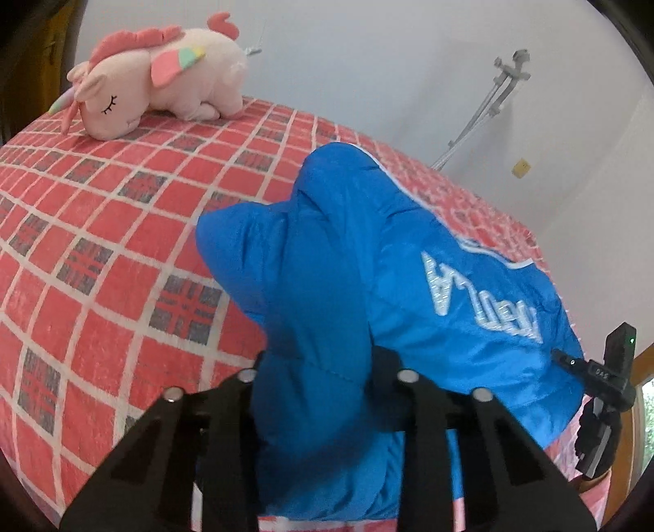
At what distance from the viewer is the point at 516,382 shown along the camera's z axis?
156 mm

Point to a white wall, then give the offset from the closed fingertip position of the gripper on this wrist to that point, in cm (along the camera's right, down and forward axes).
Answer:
[368, 61], offset (13.4, -75.5, 51.3)

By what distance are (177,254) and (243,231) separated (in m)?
0.064

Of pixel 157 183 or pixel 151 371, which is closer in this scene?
pixel 151 371

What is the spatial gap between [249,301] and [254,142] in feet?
0.853

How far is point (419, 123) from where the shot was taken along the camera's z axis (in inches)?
31.98

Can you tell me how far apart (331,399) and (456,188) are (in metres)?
0.632

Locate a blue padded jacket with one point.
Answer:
(368, 261)

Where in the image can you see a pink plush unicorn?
(163, 81)

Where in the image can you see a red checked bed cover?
(101, 229)

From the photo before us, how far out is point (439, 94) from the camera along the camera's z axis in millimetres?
707

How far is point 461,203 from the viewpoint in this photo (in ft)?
1.619

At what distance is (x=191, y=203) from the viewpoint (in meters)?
0.195

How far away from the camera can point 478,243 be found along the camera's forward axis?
39.6 cm

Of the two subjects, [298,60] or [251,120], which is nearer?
[251,120]

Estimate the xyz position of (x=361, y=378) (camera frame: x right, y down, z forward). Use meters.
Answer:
(0.012, 0.042, 0.089)

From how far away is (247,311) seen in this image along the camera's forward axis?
146 millimetres

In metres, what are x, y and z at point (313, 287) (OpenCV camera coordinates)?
(-0.007, 0.008, 0.115)

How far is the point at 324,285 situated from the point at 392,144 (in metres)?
0.958

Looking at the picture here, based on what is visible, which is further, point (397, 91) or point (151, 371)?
point (397, 91)

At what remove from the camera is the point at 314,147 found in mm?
360

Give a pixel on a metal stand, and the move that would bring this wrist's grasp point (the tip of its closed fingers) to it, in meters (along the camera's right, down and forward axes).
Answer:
(490, 102), offset (0.539, -0.589, 0.438)
